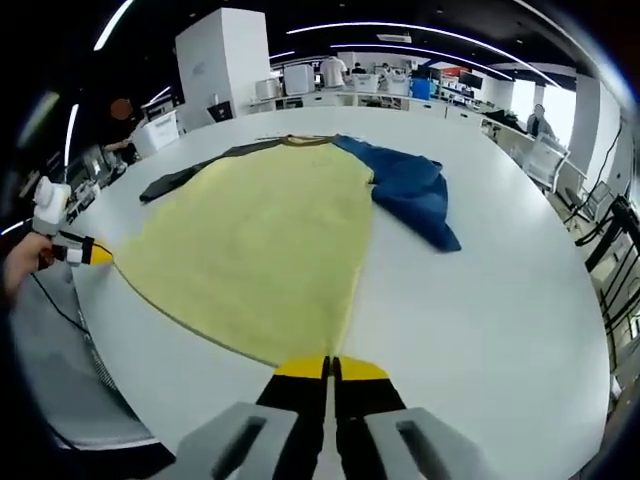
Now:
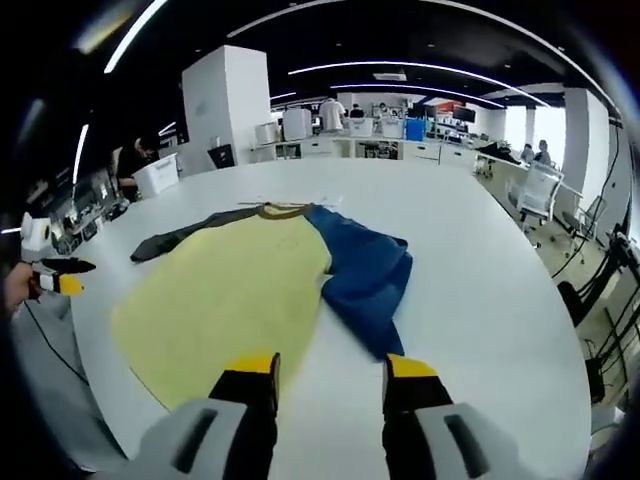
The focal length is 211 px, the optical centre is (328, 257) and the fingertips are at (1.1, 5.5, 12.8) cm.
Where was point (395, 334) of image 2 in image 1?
[451, 233]
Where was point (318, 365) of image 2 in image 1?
[385, 257]
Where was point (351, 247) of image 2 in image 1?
[389, 164]
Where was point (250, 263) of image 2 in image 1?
[286, 178]
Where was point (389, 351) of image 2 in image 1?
[450, 246]
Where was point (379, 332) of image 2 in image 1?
[439, 227]
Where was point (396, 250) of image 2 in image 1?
[433, 168]
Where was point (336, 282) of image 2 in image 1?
[384, 188]
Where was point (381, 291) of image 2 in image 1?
[430, 196]
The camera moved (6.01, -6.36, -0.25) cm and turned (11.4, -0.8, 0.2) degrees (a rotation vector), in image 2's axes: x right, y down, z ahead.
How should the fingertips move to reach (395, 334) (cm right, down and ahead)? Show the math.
In image 1: (451, 233)
Lens distortion: too large to triangulate
Estimated depth ~ 18.6 cm
Right of the camera ~ 6.4 cm
Down from the camera ~ 7.5 cm
From the fingertips = (right, down, depth) - fingertips = (6.4, 7.5, 18.6) - (1.1, 5.5, 12.8) = (5.3, 2.0, 5.8) cm
Would closing now pinch that exact spot? no
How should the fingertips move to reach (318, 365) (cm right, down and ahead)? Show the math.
In image 1: (385, 257)
Lens distortion: small
Corrected for the turn = (385, 257) rotated by (-11.4, 0.8, -0.2) degrees = (389, 299)
Disparity in x = 389 - 318 = 71 px
Pixels from centre = 389 - 328 = 61 px
Depth = (focal length * move right - pixels from centre * move ahead) / disparity = (211 * 6.01 - 61 * (-0.25)) / 71 = (1268.11 - (-15.25)) / 71 = 1283.36 / 71 = 18.1 cm
Right of the camera ~ -0.9 cm
Down from the camera ~ 10.2 cm
From the fingertips = (right, down, depth) - fingertips = (-0.9, 10.2, 18.1) - (1.1, 5.5, 12.8) = (-2.0, 4.7, 5.3) cm
Would closing now pinch that exact spot? no
